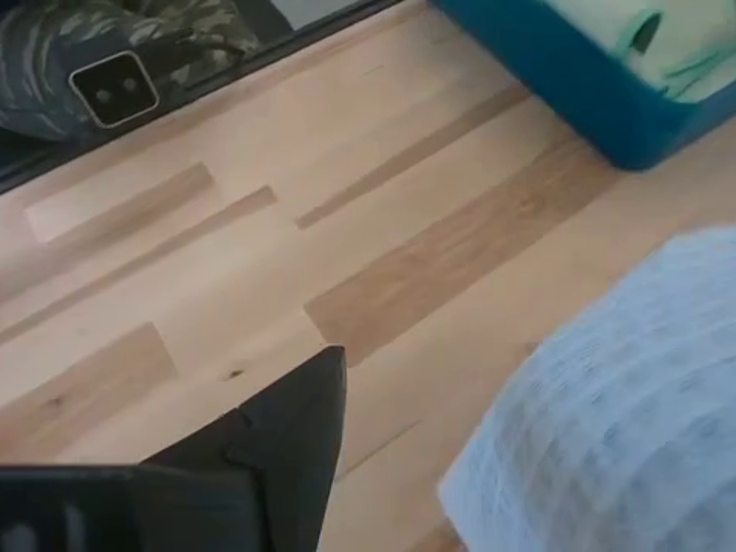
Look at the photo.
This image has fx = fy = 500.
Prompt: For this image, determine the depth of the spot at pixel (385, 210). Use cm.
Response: Roughly 31 cm.

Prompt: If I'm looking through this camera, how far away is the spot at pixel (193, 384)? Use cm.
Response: The depth is 27 cm.

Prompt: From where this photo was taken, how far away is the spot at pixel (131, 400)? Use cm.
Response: Estimated at 27 cm.

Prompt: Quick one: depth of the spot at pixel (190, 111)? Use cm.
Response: Depth: 36 cm.

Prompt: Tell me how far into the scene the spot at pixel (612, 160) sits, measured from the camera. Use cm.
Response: About 31 cm from the camera.

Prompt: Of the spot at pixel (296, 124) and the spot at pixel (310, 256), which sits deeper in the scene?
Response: the spot at pixel (296, 124)

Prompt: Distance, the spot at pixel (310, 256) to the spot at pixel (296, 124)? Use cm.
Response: Approximately 11 cm.

